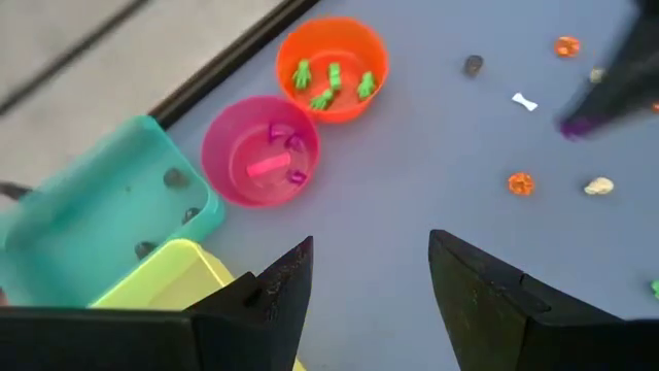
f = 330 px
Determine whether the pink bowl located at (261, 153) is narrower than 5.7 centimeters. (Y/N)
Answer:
N
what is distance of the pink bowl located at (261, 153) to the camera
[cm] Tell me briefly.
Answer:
Close to 37.1 centimeters.
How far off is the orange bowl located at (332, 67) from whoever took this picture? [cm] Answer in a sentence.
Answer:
Its depth is about 38.1 centimeters.
